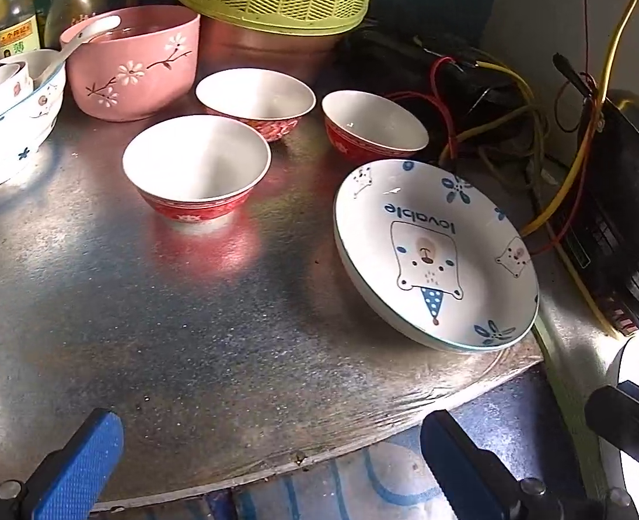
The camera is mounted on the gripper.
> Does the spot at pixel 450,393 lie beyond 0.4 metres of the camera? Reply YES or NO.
NO
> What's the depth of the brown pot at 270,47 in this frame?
approx. 0.35 metres
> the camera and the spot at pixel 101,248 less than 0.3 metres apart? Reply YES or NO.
YES
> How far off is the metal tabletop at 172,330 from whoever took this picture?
approx. 0.21 metres
